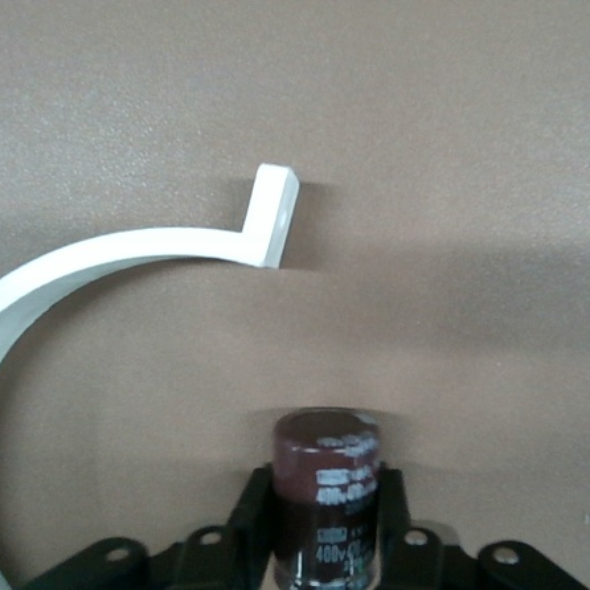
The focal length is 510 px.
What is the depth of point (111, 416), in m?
0.156
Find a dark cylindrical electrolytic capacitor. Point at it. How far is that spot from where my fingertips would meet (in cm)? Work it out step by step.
Where the fingertips would meet: pixel (325, 517), depth ≈ 16.4 cm
Dark cylindrical electrolytic capacitor: pixel (324, 446), depth ≈ 13.3 cm
Forward = object depth - fingertip depth = 13.3 - 16.4 = -3.1 cm
Right of the fingertips ≈ 0.2 cm
Down from the fingertips ≈ -3.0 cm
Distance = √(forward² + right² + down²) = √((-3.1)² + 0.2² + (-3.0)²) = 4.3 cm
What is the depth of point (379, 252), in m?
0.149
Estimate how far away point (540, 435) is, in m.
0.160
